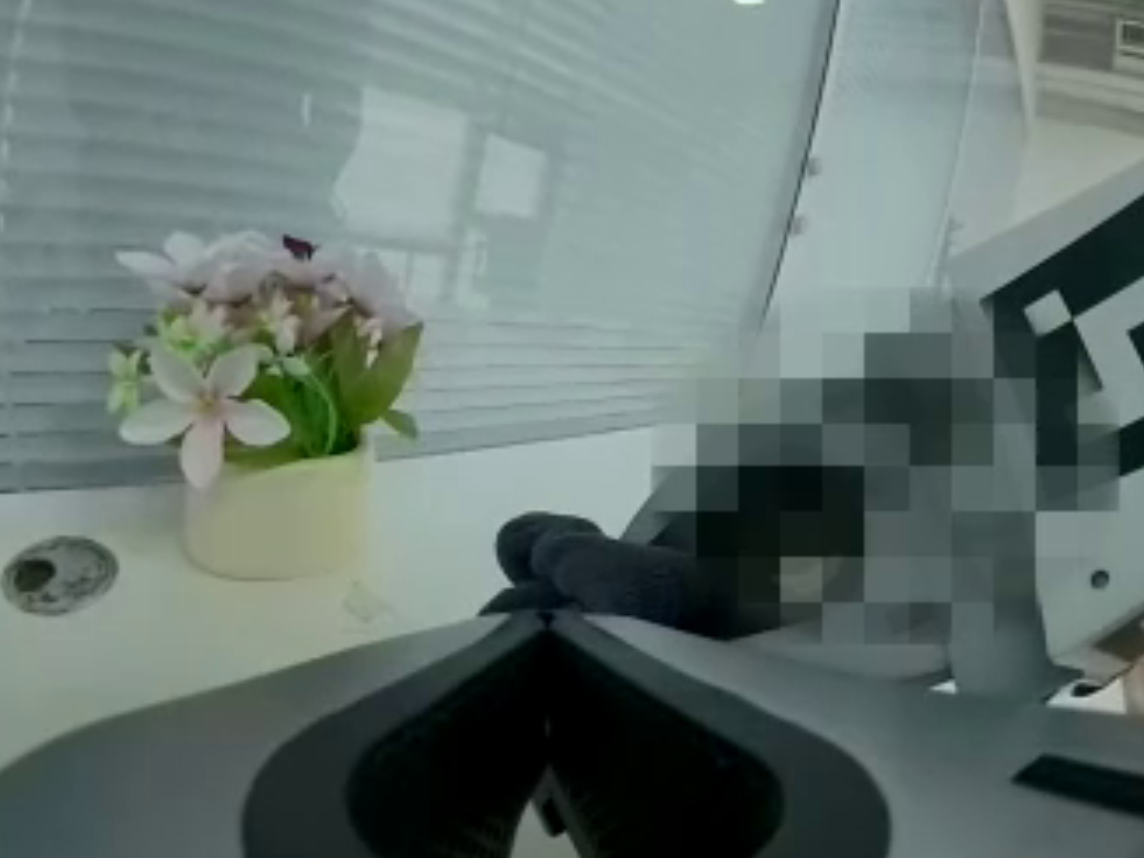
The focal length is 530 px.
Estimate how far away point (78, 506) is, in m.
0.283
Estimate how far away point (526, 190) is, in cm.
48.1
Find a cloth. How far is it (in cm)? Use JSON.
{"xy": [599, 565], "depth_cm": 14.1}
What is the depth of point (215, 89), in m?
0.303
